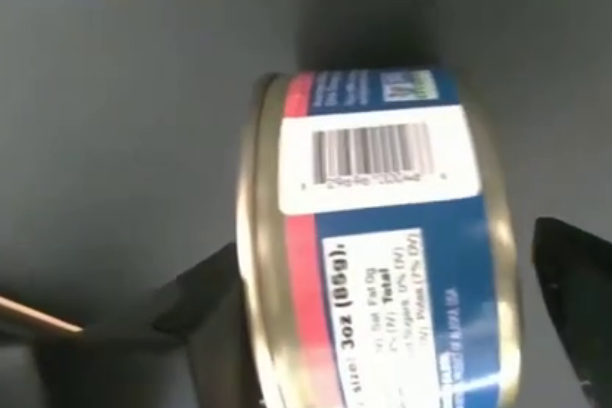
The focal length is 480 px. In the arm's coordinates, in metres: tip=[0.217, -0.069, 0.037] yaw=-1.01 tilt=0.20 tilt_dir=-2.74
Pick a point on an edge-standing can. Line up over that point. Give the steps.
Edge-standing can: pixel (372, 243)
Where the gripper would land: (412, 239)
Gap right in the picture ≈ -0.009 m
Gap up in the picture ≈ 0.020 m
Picture right, in the arm's axes = (cos(yaw), sin(yaw)) = (cos(-1.01), sin(-1.01)) = (0.532, -0.847)
Picture up, in the arm's axes = (-sin(yaw), cos(yaw)) = (0.847, 0.532)
Move = gap right * picture right + gap up * picture up = -0.009 * (0.532, -0.847) + 0.020 * (0.847, 0.532) = (0.012, 0.018) m
New position = tip + move = (0.217, -0.069) + (0.012, 0.018) = (0.229, -0.051) m
Distance to move = sqrt(0.012^2 + 0.018^2) = 0.022 m
Already lined up (within 0.02 m)? 0.022 >= 0.02, so no
